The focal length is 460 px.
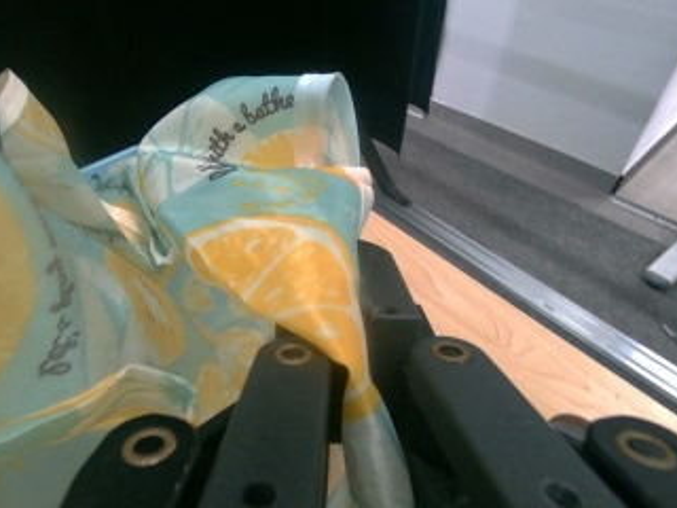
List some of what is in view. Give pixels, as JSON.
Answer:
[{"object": "cloth", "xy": [13, 276]}]

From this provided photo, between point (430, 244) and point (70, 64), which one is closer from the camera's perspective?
point (70, 64)

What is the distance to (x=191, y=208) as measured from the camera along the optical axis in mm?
109

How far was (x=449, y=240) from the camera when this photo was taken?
56.25 inches

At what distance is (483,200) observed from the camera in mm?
1558

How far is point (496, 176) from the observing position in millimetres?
1636

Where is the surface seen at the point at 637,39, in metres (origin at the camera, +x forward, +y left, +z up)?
(1.302, -0.805, 0.581)

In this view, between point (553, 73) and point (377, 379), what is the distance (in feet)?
5.492

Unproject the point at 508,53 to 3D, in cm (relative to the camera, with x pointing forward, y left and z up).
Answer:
(155.8, -55.9, 66.0)

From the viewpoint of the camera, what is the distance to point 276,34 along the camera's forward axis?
4.039 feet

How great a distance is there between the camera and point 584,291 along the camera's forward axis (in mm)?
1293

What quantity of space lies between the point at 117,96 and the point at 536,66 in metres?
1.272

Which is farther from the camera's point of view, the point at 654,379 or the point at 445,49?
the point at 445,49

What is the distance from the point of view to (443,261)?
1.777 feet

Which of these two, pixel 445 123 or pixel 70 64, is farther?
pixel 445 123

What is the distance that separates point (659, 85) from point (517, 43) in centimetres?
41.8

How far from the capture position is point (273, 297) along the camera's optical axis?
0.273 feet

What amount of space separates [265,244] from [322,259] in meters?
0.013
